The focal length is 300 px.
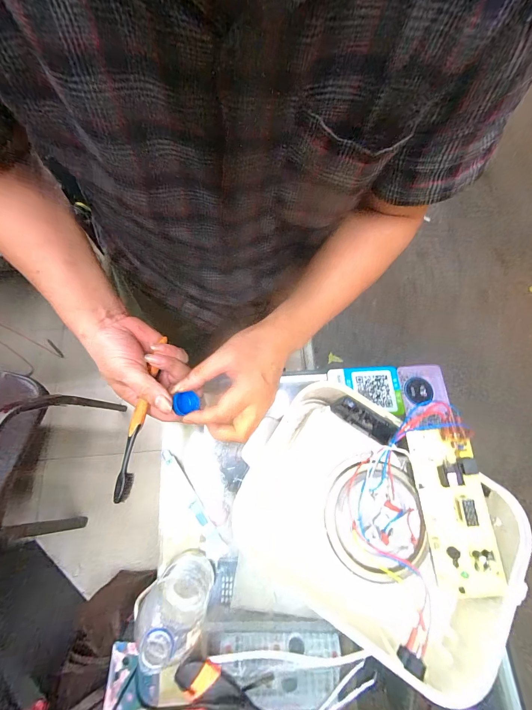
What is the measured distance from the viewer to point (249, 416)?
312mm

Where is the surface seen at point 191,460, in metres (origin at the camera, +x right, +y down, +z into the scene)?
(-0.118, 0.167, 0.472)

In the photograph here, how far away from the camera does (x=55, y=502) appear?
130.1 cm

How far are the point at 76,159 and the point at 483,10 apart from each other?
0.304m

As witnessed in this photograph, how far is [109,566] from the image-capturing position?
117.9 centimetres

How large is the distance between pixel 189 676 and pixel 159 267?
0.523 metres

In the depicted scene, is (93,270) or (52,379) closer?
(93,270)

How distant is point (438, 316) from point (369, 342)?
44.7 centimetres

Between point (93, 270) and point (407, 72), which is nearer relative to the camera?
point (407, 72)

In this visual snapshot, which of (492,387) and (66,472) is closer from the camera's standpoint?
(66,472)

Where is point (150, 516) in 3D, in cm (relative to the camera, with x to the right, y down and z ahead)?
(-50.5, 70.8, 130.1)

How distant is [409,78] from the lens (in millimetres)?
202

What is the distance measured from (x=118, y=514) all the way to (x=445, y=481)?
4.542 feet

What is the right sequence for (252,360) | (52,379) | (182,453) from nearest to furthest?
1. (252,360)
2. (182,453)
3. (52,379)

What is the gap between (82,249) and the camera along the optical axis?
348mm

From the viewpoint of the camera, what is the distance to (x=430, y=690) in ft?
1.020

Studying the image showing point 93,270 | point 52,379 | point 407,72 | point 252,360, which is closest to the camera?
point 407,72

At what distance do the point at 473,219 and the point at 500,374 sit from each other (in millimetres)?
976

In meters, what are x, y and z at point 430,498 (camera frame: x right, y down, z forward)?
(0.207, 0.179, 0.373)

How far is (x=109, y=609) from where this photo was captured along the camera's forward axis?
96.6 centimetres

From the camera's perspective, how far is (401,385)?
0.530m

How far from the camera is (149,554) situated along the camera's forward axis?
1.213m

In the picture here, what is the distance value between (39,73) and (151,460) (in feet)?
4.889
